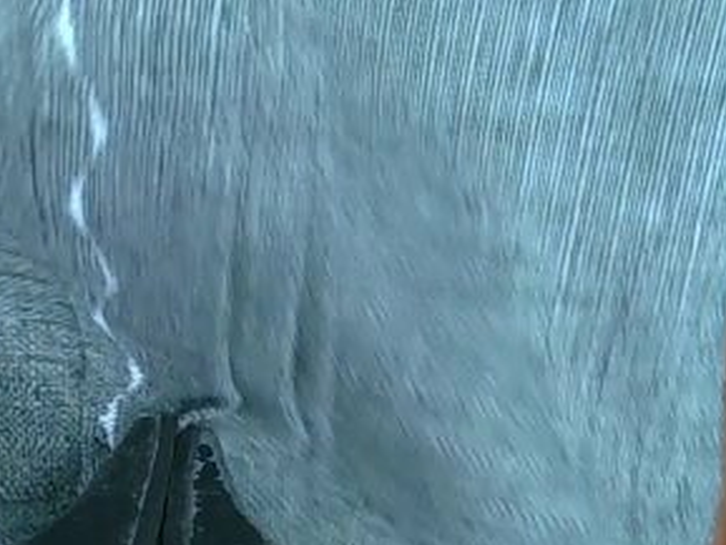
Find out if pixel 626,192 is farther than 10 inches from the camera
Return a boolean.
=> False
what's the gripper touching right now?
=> it looks like it's pinching or pressing on some bluish-grey fabric.
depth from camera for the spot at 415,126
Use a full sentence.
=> From the lens, the spot at 415,126 is about 6 inches away.
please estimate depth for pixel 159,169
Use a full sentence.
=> The photo places pixel 159,169 at a depth of 6 inches.
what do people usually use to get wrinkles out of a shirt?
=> an iron
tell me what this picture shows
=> a close-up of bluish-grey, streaky fabric with some folds, a wavy white line on the left, and dark gripper tips at the bottom.
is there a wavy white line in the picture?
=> yes, a wavy white line runs down the left side.
